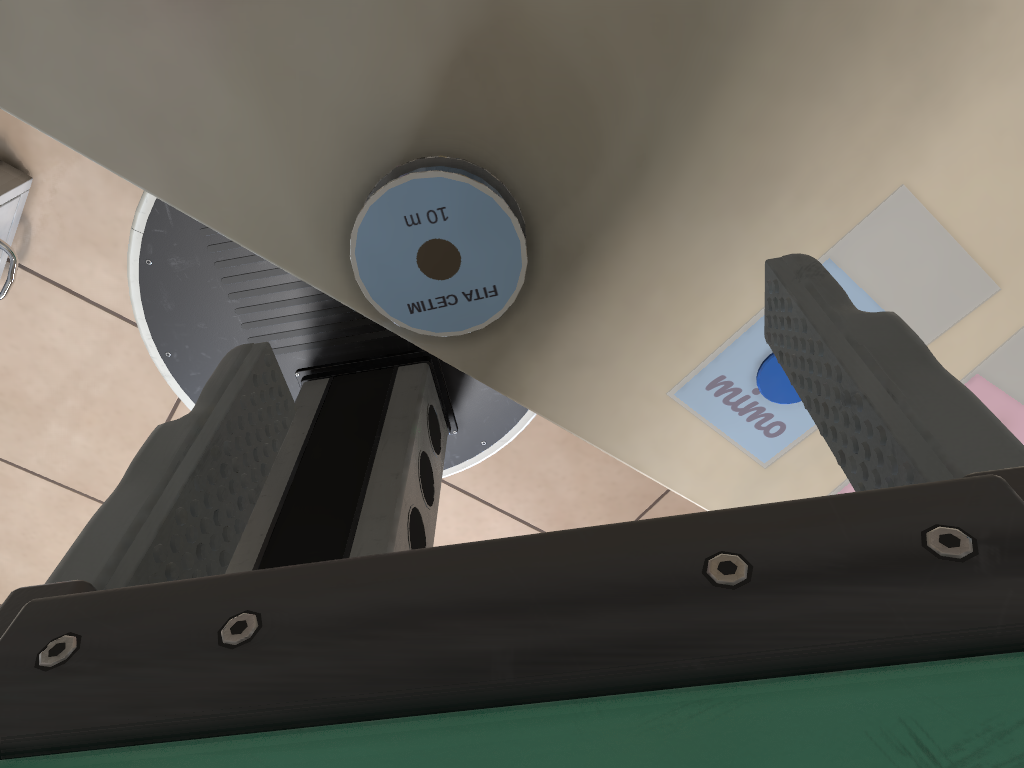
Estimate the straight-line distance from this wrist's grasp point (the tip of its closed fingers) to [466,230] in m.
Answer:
0.12

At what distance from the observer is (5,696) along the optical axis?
74 mm

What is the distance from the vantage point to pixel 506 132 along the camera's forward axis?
0.28 metres

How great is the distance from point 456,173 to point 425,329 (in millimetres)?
67

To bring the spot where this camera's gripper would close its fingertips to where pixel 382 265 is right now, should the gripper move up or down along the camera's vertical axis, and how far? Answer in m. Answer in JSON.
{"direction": "up", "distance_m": 0.037}

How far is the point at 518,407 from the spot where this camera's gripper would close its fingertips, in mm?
853

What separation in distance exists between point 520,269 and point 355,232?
65 millimetres

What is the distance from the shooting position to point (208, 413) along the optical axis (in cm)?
14.0

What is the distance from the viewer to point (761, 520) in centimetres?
7.5

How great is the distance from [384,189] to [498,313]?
67 millimetres

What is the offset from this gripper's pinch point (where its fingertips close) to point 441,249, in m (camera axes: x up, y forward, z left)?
(0.042, 0.116, 0.028)

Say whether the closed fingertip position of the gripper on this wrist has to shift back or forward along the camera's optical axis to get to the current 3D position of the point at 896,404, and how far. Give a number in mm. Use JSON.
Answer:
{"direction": "back", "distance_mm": 58}

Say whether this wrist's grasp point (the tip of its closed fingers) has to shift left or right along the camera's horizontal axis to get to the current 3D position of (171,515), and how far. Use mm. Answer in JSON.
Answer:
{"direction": "left", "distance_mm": 57}

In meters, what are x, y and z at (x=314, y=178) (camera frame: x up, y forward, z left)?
(0.082, 0.286, 0.079)

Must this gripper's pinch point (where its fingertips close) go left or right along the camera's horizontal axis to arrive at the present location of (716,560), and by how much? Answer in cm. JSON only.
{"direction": "right", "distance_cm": 1.9}

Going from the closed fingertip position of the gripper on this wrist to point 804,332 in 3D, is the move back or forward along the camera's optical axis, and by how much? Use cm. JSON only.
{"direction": "back", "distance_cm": 3.2}

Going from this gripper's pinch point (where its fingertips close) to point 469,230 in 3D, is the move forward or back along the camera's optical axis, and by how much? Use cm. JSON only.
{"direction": "forward", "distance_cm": 11.2}

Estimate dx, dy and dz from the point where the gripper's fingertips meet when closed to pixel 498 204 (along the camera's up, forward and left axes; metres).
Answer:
(0.057, 0.106, 0.006)

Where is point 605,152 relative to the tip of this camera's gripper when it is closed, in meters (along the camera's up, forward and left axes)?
(0.080, 0.115, -0.036)

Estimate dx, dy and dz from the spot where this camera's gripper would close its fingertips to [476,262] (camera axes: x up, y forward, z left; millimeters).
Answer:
(38, 119, 15)
